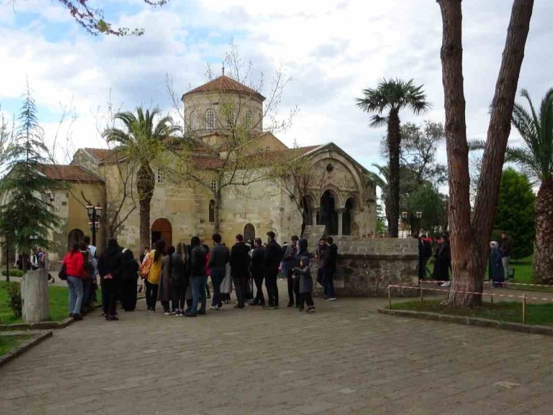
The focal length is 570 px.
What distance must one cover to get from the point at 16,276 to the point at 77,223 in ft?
27.9

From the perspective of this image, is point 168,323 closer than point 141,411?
No

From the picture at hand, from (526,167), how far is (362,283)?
775cm

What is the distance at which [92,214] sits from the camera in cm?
1951

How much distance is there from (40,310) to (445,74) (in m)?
9.29

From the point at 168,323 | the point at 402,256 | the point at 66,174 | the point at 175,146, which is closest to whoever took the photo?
the point at 168,323

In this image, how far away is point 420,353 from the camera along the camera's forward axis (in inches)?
307

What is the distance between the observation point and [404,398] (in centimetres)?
556

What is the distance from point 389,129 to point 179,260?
1905 cm

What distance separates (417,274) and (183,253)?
6609 millimetres

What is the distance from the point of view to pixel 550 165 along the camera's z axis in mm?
17757

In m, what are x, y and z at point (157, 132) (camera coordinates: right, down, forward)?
(-5.64, -3.56, 26.72)

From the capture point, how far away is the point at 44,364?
7.24 metres

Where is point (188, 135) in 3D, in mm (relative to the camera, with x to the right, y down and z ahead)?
(-4655, -3799, 29850)

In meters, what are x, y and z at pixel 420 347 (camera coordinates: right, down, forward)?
(2.05, 2.00, 8.22)

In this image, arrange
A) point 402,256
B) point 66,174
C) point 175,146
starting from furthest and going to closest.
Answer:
point 66,174
point 175,146
point 402,256

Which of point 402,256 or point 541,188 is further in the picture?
point 541,188

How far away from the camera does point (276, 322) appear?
10.7m

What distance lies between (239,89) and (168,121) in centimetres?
554

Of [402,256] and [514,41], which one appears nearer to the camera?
[514,41]

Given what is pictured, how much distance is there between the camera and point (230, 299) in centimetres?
1523

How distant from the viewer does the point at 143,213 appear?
2855cm

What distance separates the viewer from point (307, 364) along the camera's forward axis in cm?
710
